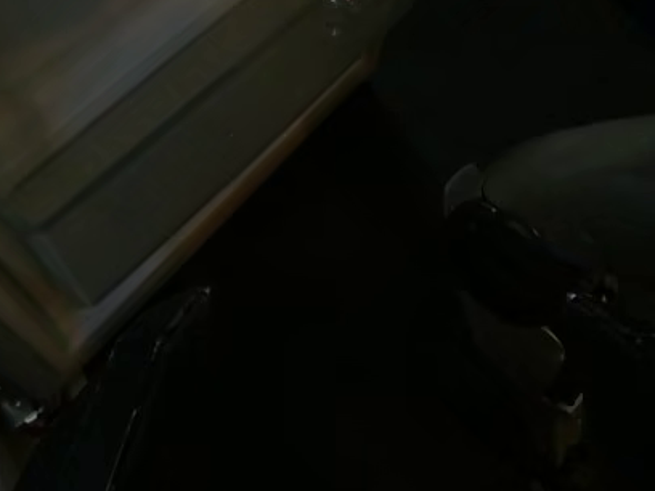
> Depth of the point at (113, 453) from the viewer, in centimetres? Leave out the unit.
7.4
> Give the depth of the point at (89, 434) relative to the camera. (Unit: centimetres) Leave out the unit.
7.6
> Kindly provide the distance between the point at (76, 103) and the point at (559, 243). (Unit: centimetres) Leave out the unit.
29.2
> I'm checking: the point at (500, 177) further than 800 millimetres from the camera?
No
